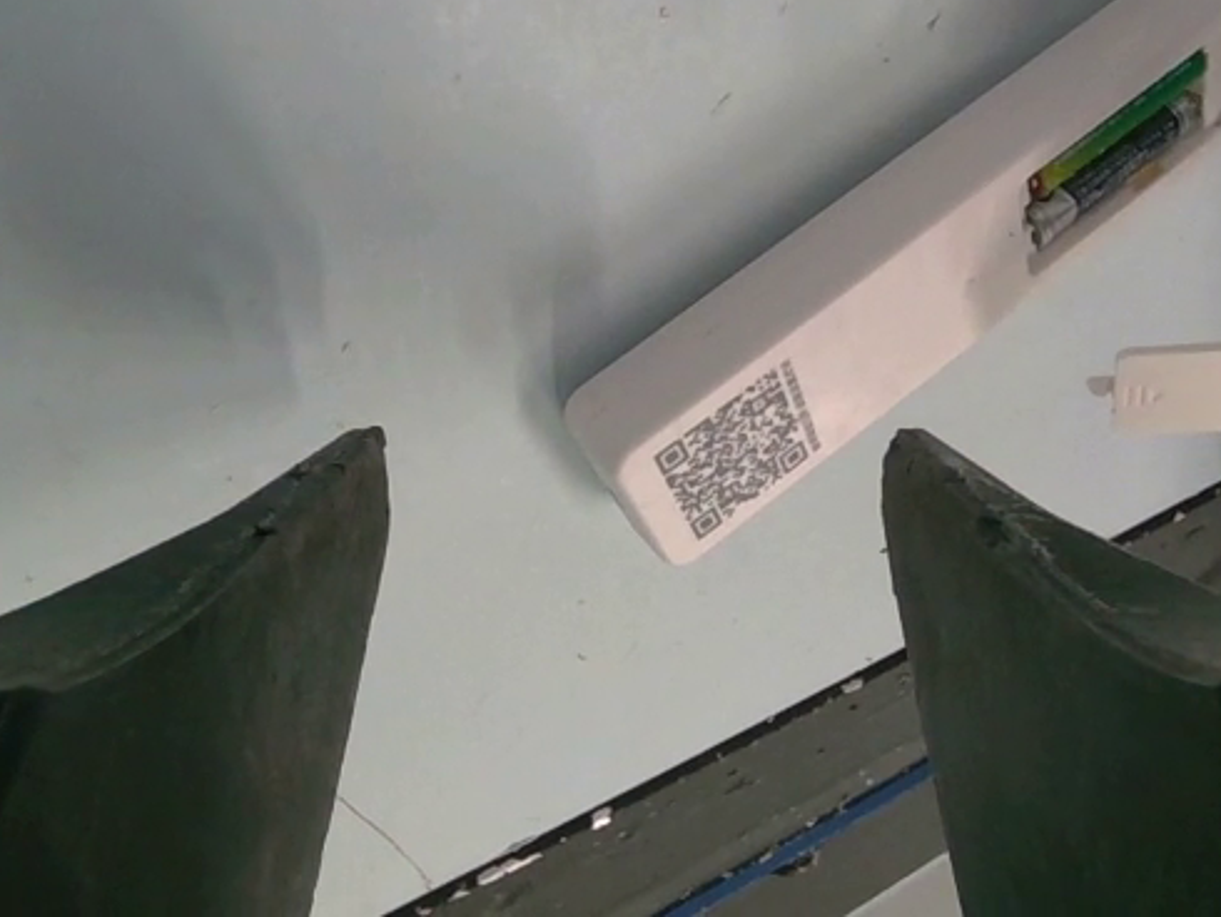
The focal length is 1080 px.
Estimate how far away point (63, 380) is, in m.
0.138
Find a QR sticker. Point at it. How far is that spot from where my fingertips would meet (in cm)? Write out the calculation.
Where the fingertips would meet: pixel (637, 458), depth ≈ 14.9 cm
QR sticker: pixel (746, 444), depth ≈ 18.2 cm
Forward = object depth - fingertip depth = 18.2 - 14.9 = 3.3 cm
Right of the fingertips ≈ 1.8 cm
Down from the fingertips ≈ 0.2 cm
Distance = √(forward² + right² + down²) = √(3.3² + 1.8² + 0.2²) = 3.8 cm
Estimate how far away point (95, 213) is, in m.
0.130
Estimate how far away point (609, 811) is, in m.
0.255
